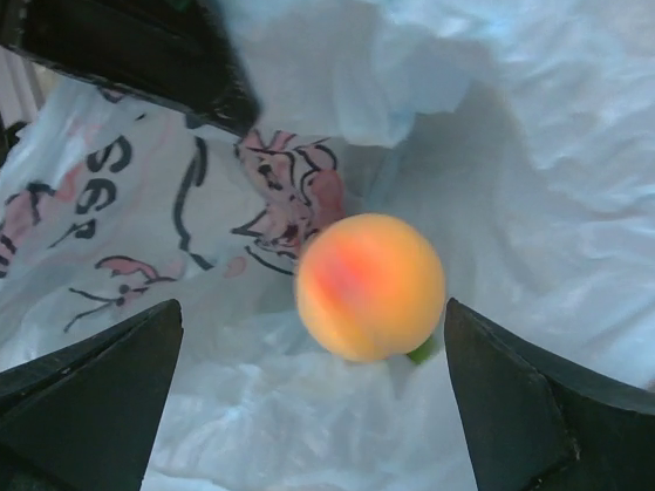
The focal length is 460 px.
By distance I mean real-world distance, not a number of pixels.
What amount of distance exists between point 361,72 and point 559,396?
156 millimetres

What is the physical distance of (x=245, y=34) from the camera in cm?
17.1

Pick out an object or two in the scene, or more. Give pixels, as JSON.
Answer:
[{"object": "bag", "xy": [294, 443]}, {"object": "blurred orange-yellow peach-like fruit", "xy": [370, 286]}]

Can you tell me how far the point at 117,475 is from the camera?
10.4 cm

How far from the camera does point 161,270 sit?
252 mm

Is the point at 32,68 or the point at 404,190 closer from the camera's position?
the point at 404,190

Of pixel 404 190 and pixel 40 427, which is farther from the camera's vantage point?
pixel 404 190

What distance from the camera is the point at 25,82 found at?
18.30 inches

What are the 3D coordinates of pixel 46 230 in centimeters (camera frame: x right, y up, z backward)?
(-11.6, 0.6, -18.8)

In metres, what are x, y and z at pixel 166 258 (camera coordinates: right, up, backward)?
(-0.087, -0.007, -0.251)

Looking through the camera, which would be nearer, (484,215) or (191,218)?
(191,218)

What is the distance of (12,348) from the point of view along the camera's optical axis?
20.0cm

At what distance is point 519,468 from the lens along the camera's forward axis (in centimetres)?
9.0

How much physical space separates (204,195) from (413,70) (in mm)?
121

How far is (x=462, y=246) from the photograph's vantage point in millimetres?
347

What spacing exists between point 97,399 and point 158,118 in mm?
138

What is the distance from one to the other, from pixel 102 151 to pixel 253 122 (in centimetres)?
6.3

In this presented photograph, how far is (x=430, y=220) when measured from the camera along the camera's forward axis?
35.4 cm
